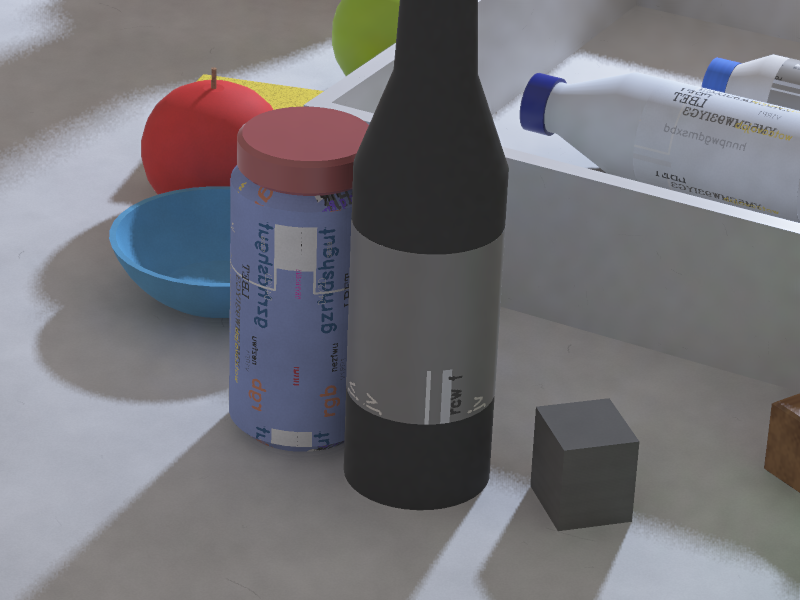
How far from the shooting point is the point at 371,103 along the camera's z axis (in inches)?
49.27

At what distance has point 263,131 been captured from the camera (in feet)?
3.42

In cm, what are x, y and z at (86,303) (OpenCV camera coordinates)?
(-14.2, 0.2, 119.0)

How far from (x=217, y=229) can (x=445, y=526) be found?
0.819 feet

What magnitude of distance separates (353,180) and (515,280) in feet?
0.66

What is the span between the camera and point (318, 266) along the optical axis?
40.82 inches

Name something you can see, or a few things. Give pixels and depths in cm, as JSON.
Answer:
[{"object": "bottle", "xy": [676, 137], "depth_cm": 127.5}, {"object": "jar", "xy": [291, 276], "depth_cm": 103.9}]

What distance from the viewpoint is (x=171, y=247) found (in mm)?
1219

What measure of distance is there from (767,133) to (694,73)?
19.1 centimetres

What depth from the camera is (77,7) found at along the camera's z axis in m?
1.50

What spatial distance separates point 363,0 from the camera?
1.37 m

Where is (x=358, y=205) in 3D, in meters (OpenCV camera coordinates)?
(-0.016, -0.036, 1.004)

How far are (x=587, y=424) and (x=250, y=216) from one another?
0.514 feet

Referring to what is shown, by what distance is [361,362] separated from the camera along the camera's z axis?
3.378ft

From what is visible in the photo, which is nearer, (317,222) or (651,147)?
(317,222)

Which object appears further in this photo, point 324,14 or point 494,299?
point 324,14

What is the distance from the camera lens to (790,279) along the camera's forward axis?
1123 mm
